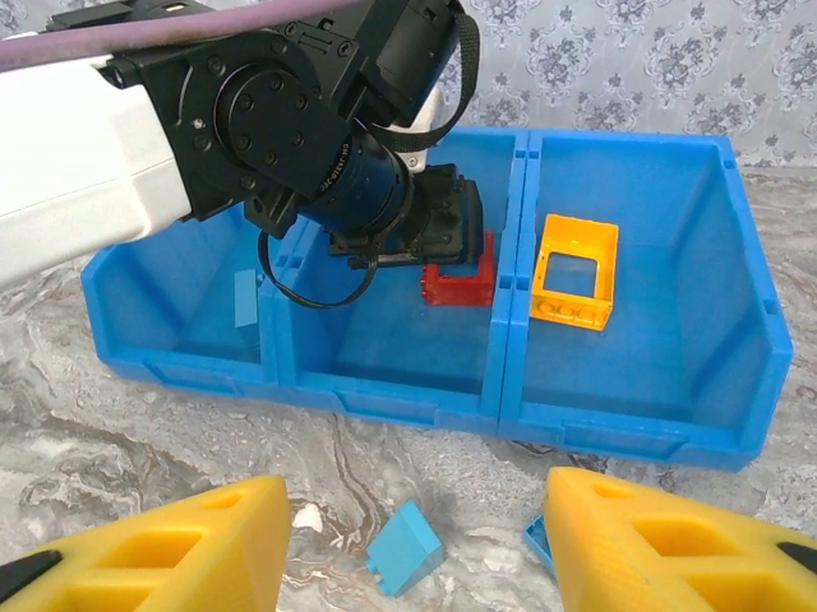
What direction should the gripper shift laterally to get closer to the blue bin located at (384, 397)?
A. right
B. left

B. left

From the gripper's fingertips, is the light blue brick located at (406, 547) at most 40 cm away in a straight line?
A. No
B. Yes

B. Yes

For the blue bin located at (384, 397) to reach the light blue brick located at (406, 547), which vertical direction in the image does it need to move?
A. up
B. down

B. down

